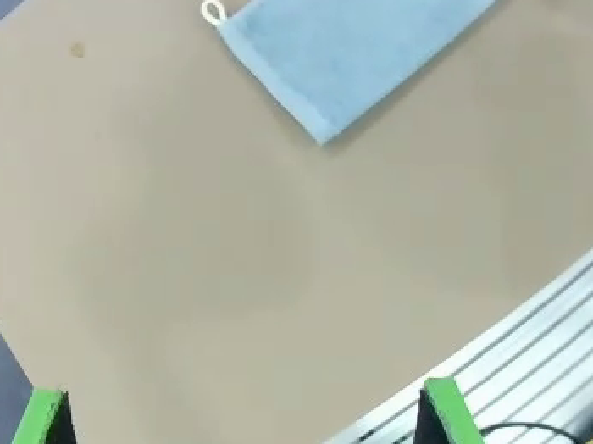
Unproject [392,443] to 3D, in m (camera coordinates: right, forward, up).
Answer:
(0.123, 0.729, -0.274)

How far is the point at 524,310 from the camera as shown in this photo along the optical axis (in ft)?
2.370

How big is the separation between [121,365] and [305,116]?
32.2cm

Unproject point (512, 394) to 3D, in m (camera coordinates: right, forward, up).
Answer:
(0.273, 0.719, -0.212)

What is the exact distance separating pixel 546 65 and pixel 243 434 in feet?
1.625

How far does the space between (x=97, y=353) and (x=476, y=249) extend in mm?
406

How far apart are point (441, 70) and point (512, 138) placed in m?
0.100

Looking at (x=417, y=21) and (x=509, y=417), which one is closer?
(x=417, y=21)

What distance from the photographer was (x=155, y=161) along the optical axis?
62.5cm

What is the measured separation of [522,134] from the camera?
1.957ft

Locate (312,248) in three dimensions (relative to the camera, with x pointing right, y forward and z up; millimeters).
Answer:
(16, 608, -26)

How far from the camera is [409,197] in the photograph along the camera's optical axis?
60.3cm

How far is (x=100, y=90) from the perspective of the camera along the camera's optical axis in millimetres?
634

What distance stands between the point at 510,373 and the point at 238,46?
1.652 feet

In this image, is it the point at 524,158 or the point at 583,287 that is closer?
the point at 524,158

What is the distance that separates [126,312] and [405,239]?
0.295 metres

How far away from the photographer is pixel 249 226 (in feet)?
2.015

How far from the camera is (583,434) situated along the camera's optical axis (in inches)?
27.86

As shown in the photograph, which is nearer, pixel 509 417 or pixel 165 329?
pixel 165 329

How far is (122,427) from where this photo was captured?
613 millimetres

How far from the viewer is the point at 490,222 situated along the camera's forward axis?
0.595m
